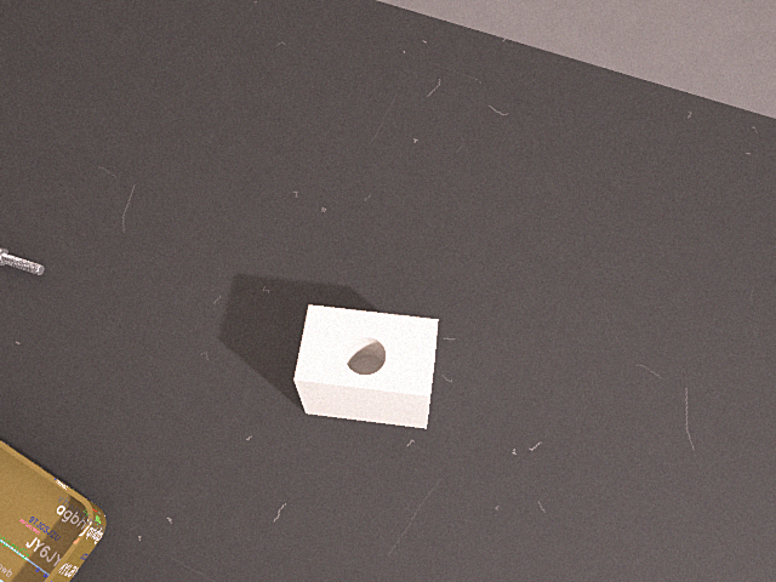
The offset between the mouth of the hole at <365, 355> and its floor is 2.5 centimetres.
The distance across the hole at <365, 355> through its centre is 1.9 centimetres.
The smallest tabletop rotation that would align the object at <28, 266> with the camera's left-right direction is 20°.
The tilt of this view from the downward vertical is 27°.
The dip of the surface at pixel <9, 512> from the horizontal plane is 0°.
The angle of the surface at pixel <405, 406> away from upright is 0°.
